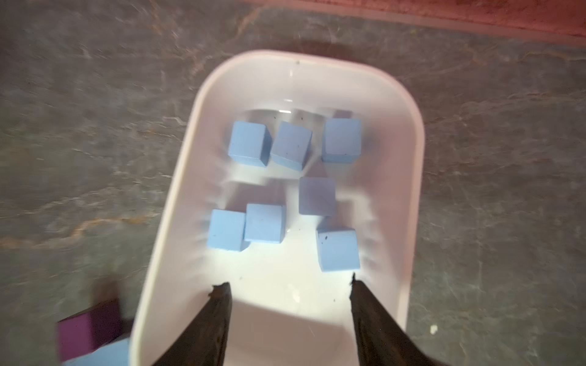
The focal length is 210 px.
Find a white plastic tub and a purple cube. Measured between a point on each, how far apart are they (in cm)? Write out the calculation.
White plastic tub: at (291, 325), depth ≈ 18.4 cm
Purple cube: at (90, 328), depth ≈ 16.8 cm
Difference in the image plane ≈ 16.6 cm
Depth difference = 18.4 - 16.8 = 1.6 cm
Total distance = sqrt(difference in the image plane^2 + depth difference^2) = sqrt(16.6^2 + 1.6^2) = 16.7 cm
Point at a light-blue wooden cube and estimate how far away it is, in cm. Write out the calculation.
Pixel: (290, 149)
Edges: (274, 140), (307, 151)
Apparent size = sqrt((307 - 274)^2 + (151 - 140)^2) = 35 px
Real size ≈ 3.0 cm
Depth = focal length * real size / apparent size = 210 * 3.0 / 35 = 18.0 cm
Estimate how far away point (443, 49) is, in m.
0.217
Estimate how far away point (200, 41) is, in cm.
23.5
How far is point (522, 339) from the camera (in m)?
0.174
